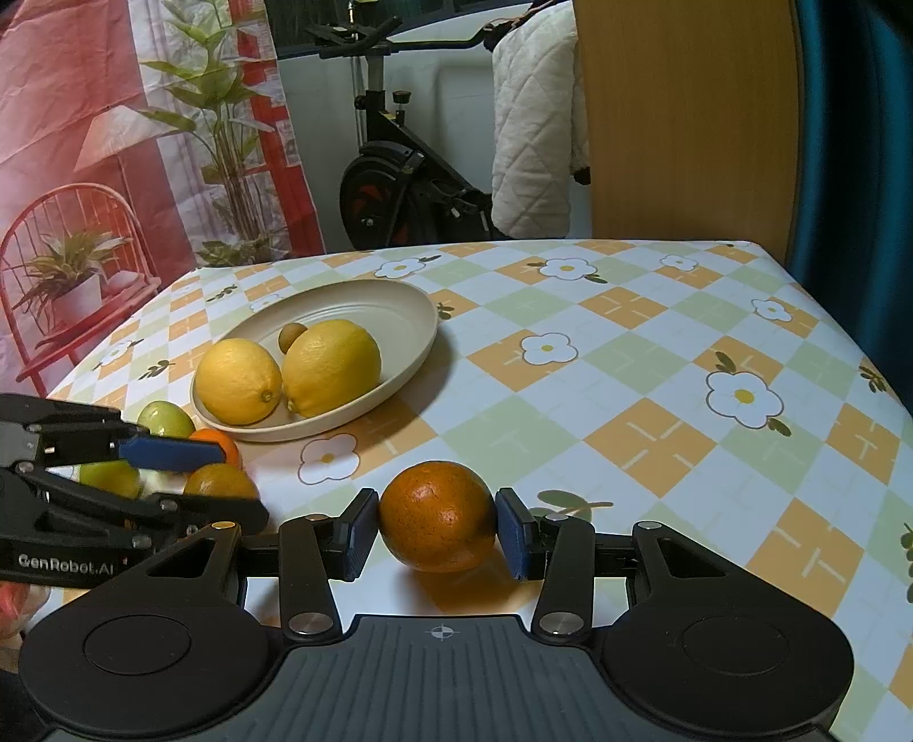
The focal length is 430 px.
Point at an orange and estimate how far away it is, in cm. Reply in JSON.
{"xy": [436, 516], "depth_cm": 12.6}
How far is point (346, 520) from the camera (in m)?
0.109
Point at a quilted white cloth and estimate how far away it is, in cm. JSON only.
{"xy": [533, 132], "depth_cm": 65.0}
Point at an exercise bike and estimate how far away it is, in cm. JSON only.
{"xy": [394, 182], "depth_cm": 117.7}
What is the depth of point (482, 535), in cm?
12.9
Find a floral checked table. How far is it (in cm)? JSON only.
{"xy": [627, 354], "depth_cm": 27.1}
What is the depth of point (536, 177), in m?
0.705
